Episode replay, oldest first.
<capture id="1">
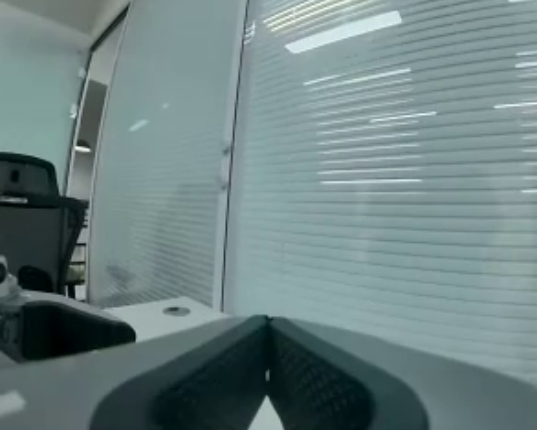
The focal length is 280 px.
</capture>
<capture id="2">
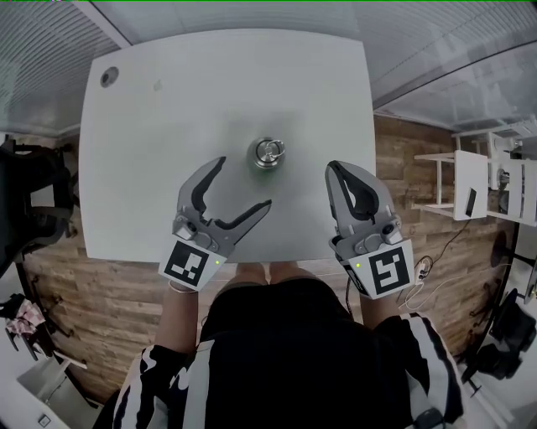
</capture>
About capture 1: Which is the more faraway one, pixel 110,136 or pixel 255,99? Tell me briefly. Between pixel 110,136 and pixel 255,99, the one lying at greater depth is pixel 110,136.
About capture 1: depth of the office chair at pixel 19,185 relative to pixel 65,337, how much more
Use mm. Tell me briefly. Measured from the camera, the office chair at pixel 19,185 sits behind pixel 65,337 by 573 mm.
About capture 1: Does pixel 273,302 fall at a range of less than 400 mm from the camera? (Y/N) N.
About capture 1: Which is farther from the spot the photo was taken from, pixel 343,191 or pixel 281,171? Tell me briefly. Comparing how far pixel 343,191 and pixel 281,171 are from the camera, the farther is pixel 281,171.
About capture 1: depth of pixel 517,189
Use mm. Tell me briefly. Along the camera's viewing axis, pixel 517,189 is 351 mm out.
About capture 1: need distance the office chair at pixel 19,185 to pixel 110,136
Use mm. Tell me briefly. Pixel 110,136 lies at a distance from the office chair at pixel 19,185 of about 610 mm.
